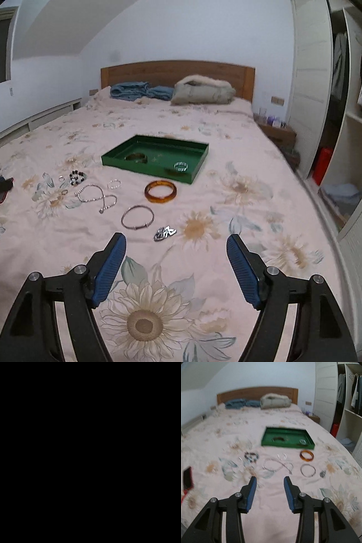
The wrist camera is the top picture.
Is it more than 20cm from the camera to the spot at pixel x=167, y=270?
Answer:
Yes.
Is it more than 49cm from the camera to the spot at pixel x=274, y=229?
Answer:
No.
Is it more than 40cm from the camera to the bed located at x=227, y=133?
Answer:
Yes.
